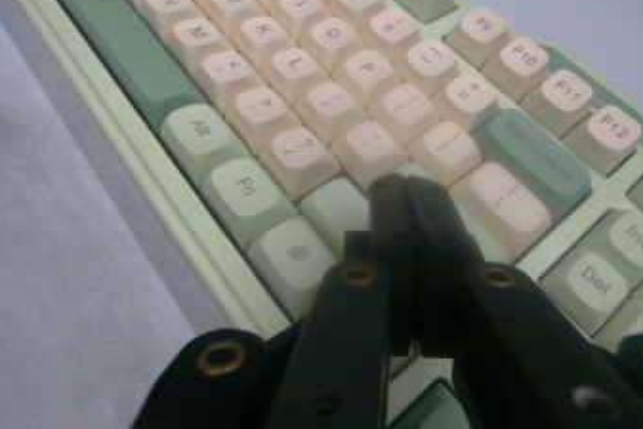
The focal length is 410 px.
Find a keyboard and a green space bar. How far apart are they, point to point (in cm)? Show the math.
Keyboard: pixel (275, 84), depth ≈ 13.0 cm
Green space bar: pixel (161, 90), depth ≈ 12.0 cm
Difference across the image ≈ 3.2 cm
Depth difference = 13.0 - 12.0 = 1.0 cm
Straight-line distance = √(difference across the image² + depth difference²) = √(3.2² + 1.0²) = 3.4 cm
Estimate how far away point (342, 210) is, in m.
0.102
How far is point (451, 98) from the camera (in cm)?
13.1
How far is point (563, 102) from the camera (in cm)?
13.3
